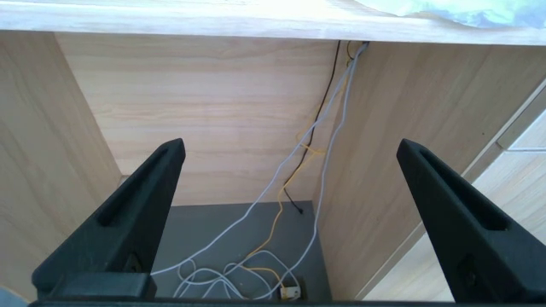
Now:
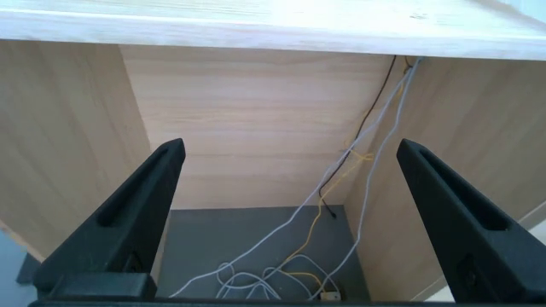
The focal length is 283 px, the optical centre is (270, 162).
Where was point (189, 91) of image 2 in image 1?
[136, 87]
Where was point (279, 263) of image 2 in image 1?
[241, 258]
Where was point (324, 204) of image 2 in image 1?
[290, 200]
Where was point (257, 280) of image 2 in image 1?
[217, 276]
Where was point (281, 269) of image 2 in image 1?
[243, 264]
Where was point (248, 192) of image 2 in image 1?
[213, 188]
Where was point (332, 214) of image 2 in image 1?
[299, 210]
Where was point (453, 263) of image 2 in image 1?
on the gripper
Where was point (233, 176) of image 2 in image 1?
[194, 172]
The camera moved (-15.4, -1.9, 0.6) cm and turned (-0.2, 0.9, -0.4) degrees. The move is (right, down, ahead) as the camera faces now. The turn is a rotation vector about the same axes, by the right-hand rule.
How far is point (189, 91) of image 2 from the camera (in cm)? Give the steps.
Same point in image 1: (136, 87)
Lens distortion: small
Without the rotation = (136, 87) rotated by (0.2, -0.9, 0.4) degrees = (131, 84)
Disparity in x = 131 - 189 = -58 px
Pixels from centre = 131 - 270 = -139 px
Depth = (focal length * move right - pixels from centre * move ahead) / disparity = (283 * (-15.4) - (-139) * 0.6) / (-58) = (-4358.2 - (-83.4)) / (-58) = -4274.8 / (-58) = 73.7 cm
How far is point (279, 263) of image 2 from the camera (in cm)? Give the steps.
Same point in image 1: (241, 258)
Lens distortion: small
Without the rotation = (241, 258) rotated by (0.2, -0.9, 0.4) degrees = (236, 257)
Disparity in x = 236 - 279 = -43 px
Pixels from centre = 236 - 270 = -34 px
Depth = (focal length * move right - pixels from centre * move ahead) / disparity = (283 * (-15.4) - (-34) * 0.6) / (-43) = (-4358.2 - (-20.4)) / (-43) = -4337.8 / (-43) = 100.9 cm
